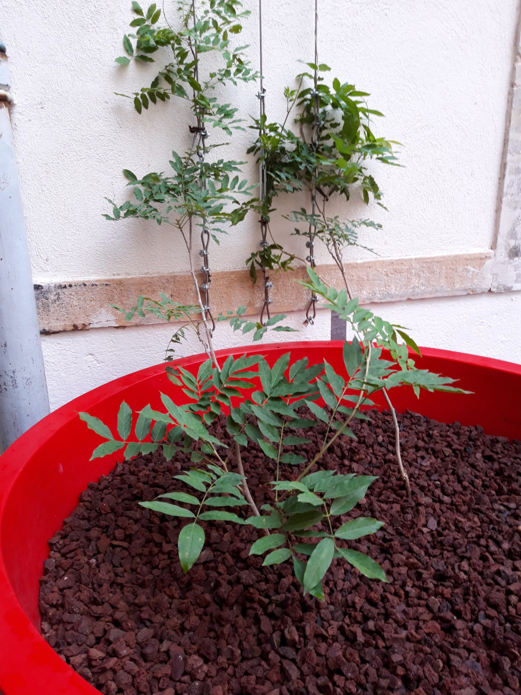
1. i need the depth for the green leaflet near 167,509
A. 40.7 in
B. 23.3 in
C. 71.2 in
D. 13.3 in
B. 23.3 in
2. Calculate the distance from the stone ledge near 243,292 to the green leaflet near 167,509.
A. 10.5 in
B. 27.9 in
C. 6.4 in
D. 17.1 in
B. 27.9 in
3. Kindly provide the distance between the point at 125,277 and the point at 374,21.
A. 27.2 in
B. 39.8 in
A. 27.2 in
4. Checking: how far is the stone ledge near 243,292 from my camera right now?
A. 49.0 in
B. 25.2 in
A. 49.0 in
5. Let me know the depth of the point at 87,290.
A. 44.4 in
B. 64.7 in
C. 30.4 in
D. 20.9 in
A. 44.4 in
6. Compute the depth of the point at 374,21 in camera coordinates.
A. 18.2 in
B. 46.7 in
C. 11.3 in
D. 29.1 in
B. 46.7 in
